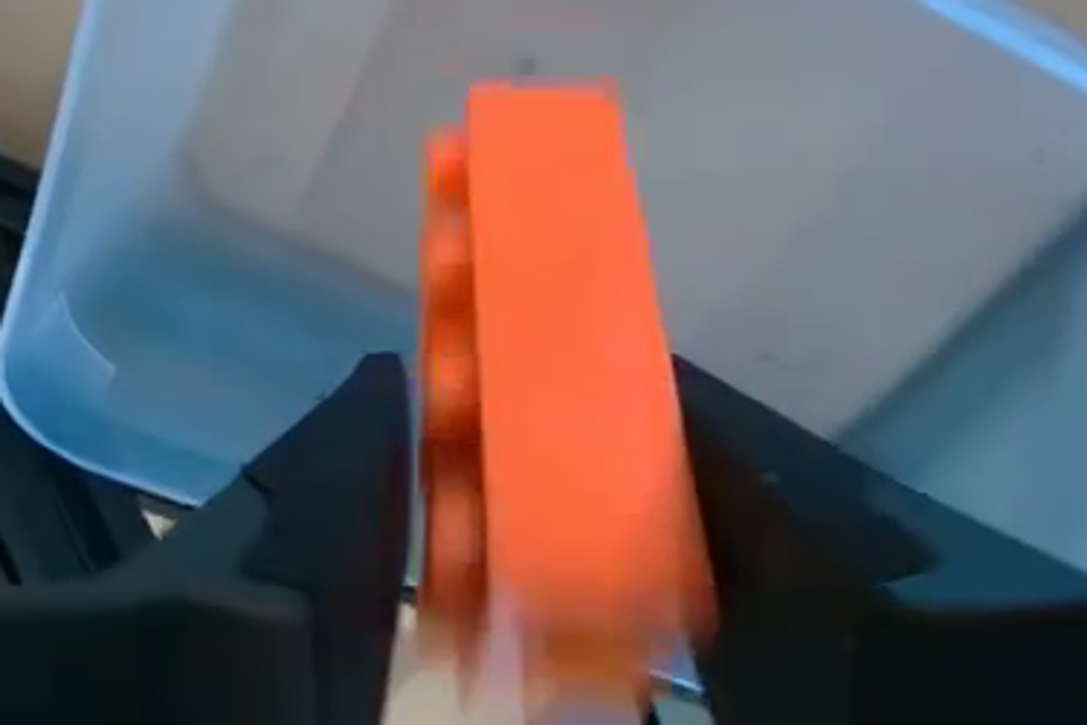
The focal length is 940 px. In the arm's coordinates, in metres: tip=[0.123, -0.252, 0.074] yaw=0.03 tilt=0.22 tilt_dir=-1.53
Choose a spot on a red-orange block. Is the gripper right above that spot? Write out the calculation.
Red-orange block: at (560, 332)
Going straight down, the gripper lands at: (511, 400)
Error right in the image ≈ 0.003 m
Error up in the image ≈ 0.020 m
Image right, in the arm's axes = (cos(yaw), sin(yaw)) = (cos(0.03), sin(0.03)) = (1.000, 0.030)
Image up, in the arm's axes = (-sin(yaw), cos(yaw)) = (-0.030, 1.000)
Move = error right × image right + error up × image up = 0.003 × (1.000, 0.030) + 0.020 × (-0.030, 1.000) = (0.002, 0.020) m
Target = tip + move = (0.123, -0.252) + (0.002, 0.020) = (0.125, -0.232) m
Distance to move = √(0.002² + 0.020²) = 0.02010 m
Lined up (within 0.02 m)? 0.02010 ≥ 0.02, so no
